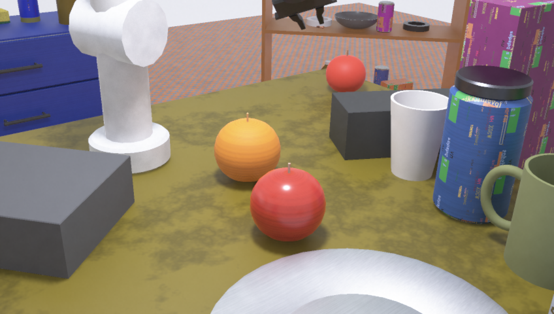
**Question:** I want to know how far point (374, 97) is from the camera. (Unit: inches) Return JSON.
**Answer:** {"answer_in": 30.1}

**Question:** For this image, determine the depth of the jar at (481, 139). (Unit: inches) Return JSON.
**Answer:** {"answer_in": 22.1}

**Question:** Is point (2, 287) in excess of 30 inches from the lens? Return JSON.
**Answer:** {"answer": false}

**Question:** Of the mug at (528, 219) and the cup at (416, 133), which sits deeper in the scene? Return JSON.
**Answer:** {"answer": "cup"}

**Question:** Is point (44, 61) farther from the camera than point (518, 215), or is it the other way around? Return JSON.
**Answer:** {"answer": "point (44, 61)"}

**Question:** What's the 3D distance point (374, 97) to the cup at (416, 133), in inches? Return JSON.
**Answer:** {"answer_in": 4.8}

